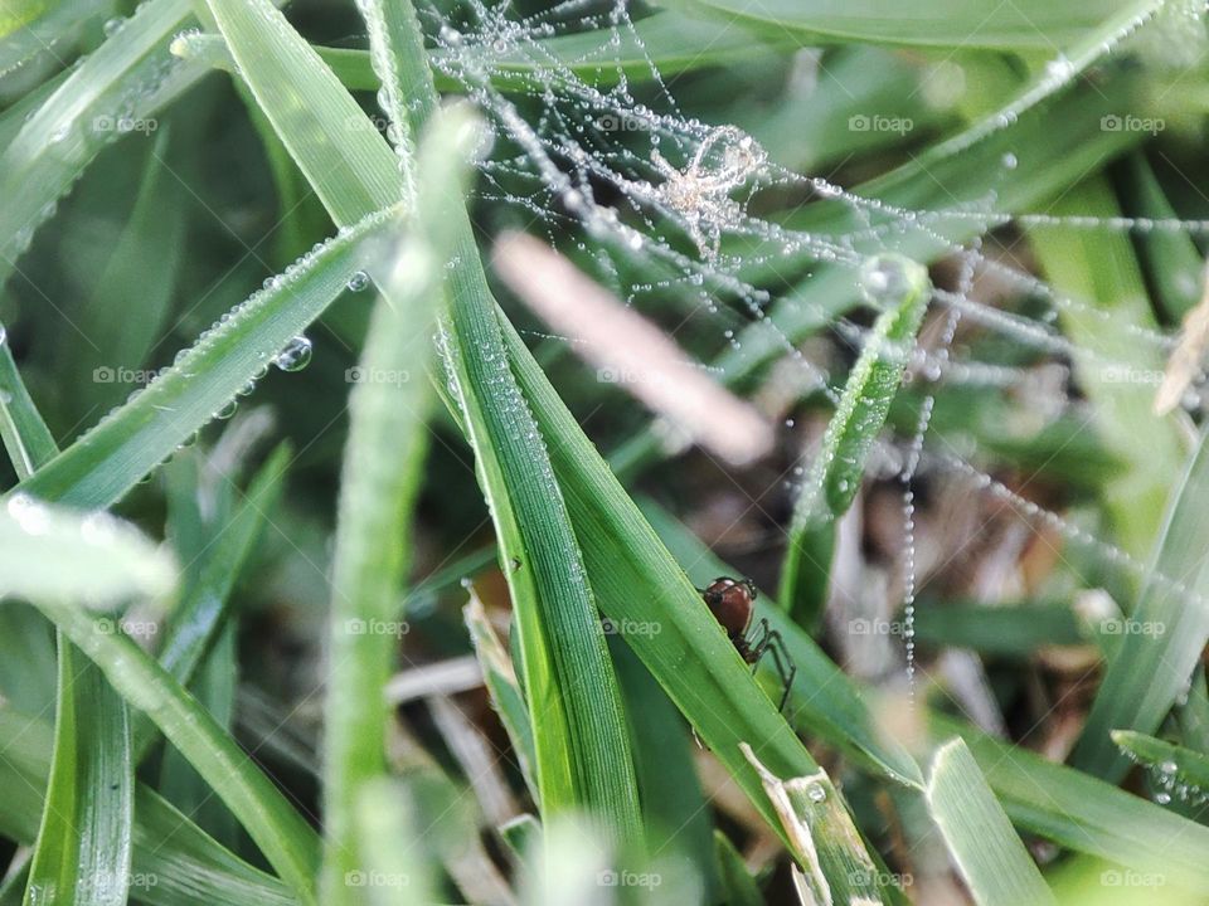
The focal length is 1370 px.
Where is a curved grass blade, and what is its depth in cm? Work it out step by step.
Location: (203, 376)
Edge pixels: (40, 497), (396, 214)
Size in pixels = sqrt((396 - 40)**2 + (497 - 214)**2) = 455 px
True size ~ 2.1 cm
Distance = focal length * true size / size in pixels = 1370 * 2.1 / 455 = 6.3 cm
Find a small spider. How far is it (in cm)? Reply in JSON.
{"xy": [708, 185], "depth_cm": 8.7}
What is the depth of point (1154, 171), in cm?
8.8
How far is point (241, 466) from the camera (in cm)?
8.2
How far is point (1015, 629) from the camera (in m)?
0.083
